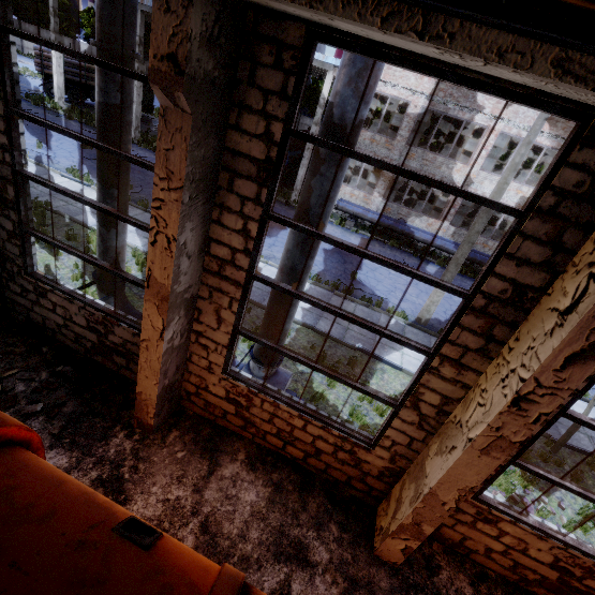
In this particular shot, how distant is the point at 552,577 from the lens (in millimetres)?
5655

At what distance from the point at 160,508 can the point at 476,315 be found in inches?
210

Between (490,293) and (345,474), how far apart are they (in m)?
4.06

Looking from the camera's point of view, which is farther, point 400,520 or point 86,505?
point 400,520

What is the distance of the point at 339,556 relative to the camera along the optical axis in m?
5.38

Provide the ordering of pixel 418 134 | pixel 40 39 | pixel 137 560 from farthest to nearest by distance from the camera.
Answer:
pixel 418 134 > pixel 40 39 > pixel 137 560

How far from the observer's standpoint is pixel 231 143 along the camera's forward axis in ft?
14.2

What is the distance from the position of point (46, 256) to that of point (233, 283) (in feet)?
27.8

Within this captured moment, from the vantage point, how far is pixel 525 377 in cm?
362

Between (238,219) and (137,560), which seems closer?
(137,560)

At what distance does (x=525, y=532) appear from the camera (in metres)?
5.44

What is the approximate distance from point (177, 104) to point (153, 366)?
3744 mm

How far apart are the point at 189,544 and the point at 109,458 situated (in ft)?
6.32

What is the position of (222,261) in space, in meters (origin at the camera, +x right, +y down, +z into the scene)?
(-1.13, -0.55, 5.10)

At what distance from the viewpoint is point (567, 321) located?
11.0ft

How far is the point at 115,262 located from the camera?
7.33 meters

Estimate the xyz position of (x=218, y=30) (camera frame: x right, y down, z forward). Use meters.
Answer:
(-0.79, -2.64, 3.33)

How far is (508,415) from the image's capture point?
3.82 m

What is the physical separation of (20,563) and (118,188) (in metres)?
5.82

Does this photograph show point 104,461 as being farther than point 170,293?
Yes

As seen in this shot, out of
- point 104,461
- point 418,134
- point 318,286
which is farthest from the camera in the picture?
point 418,134

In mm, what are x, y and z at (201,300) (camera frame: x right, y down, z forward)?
(-1575, 49, 5551)

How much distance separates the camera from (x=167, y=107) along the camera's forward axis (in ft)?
11.7
